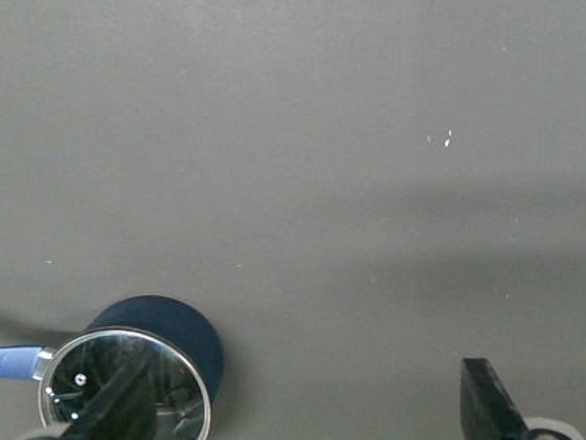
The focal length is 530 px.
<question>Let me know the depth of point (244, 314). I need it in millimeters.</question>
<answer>The camera is 595 mm from point (244, 314).</answer>
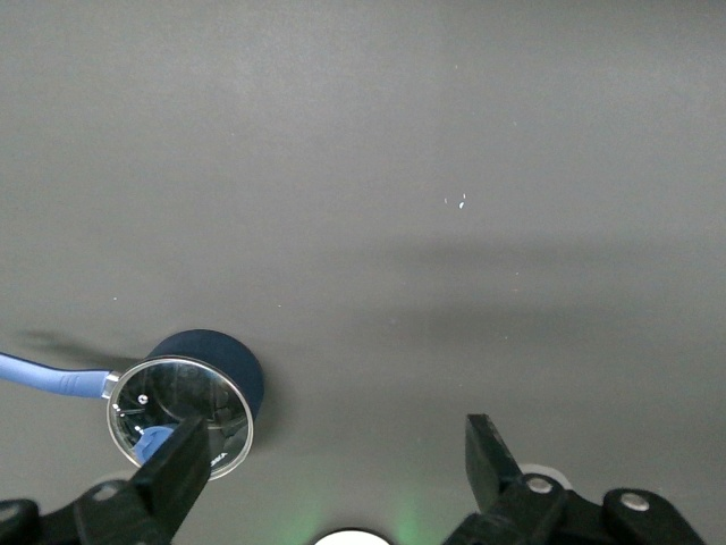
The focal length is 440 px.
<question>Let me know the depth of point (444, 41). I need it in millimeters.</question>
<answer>The camera is 458 mm from point (444, 41).</answer>
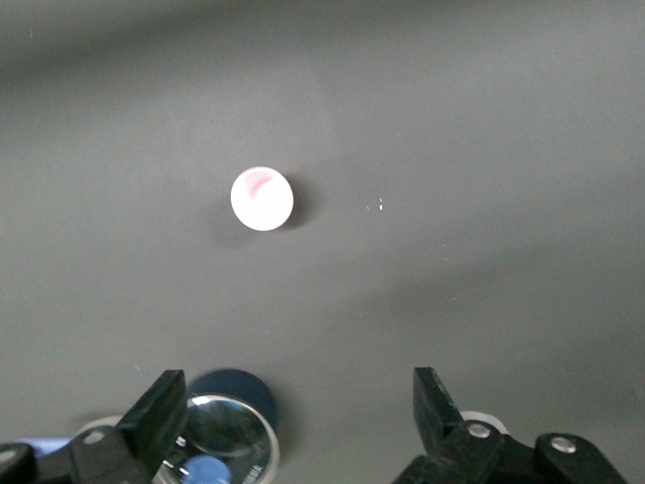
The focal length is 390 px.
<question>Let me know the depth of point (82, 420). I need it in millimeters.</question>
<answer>The camera is 614 mm from point (82, 420).</answer>
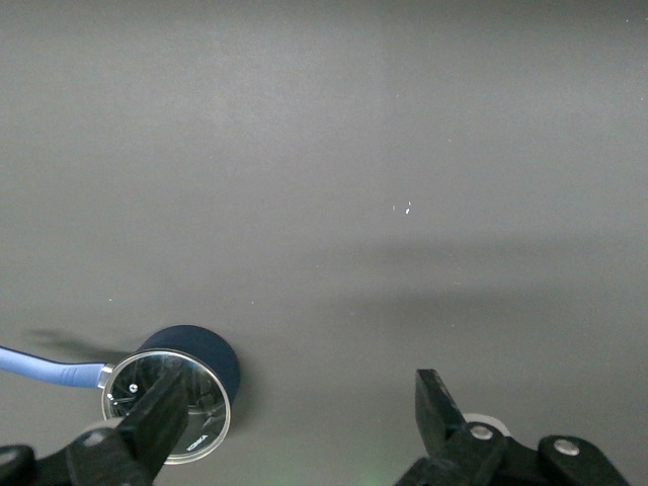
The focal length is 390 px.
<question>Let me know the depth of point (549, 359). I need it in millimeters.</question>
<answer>The camera is 579 mm from point (549, 359).</answer>
